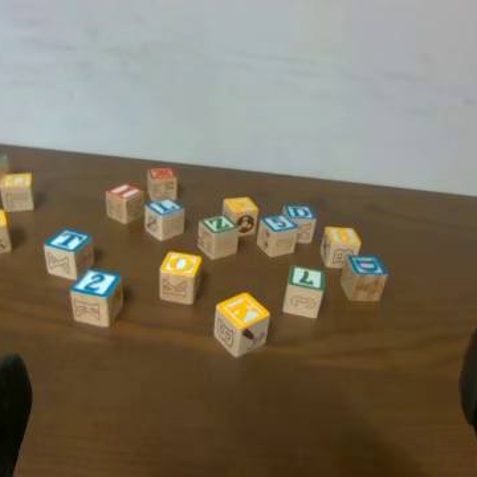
1. to avoid bumping into the big red-framed cube @ <123, 198>, should the gripper go left or right?
Right
2. Which direction, right or left, gets the big red-framed cube @ <123, 198> over to the wooden cube @ <241, 317>?
Right
3. Using the wooden cube @ <241, 317> as the anchor, which vertical direction in the image is the big red-framed cube @ <123, 198>? Answer up or down.
Up
4. Would going 0.3m forward take the gripper's fingertips beyond the wooden cube @ <241, 317>?
Yes
